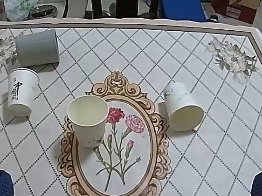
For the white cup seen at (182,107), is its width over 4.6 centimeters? Yes
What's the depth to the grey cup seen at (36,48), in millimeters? 663 millimeters
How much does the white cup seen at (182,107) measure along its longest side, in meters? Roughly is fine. 0.10 meters
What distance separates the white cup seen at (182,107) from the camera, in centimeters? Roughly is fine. 55 centimeters
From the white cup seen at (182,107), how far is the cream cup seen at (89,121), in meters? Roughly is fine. 0.18 meters
